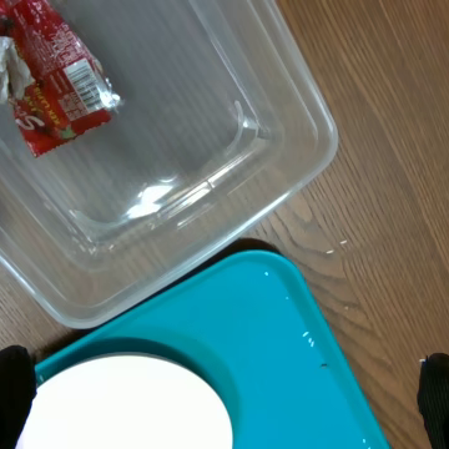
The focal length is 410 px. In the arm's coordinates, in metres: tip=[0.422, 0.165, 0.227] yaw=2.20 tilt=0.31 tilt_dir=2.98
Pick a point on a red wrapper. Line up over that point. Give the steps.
Red wrapper: at (67, 104)
Where the gripper would land: (162, 199)
Gap right in the image ≈ -0.060 m
Gap up in the image ≈ 0.069 m
Image right, in the arm's axes = (cos(yaw), sin(yaw)) = (cos(2.20), sin(2.20)) = (-0.589, 0.808)
Image up, in the arm's axes = (-sin(yaw), cos(yaw)) = (-0.808, -0.589)
Move = gap right · image right + gap up · image up = -0.060 · (-0.589, 0.808) + 0.069 · (-0.808, -0.589) = (-0.020, -0.089) m
New position = tip + move = (0.422, 0.165) + (-0.020, -0.089) = (0.402, 0.076) m
Length of the move = √((-0.020)² + (-0.089)²) = 0.091 m
Lined up before moving (within 0.02 m)? 0.091 ≥ 0.02, so no
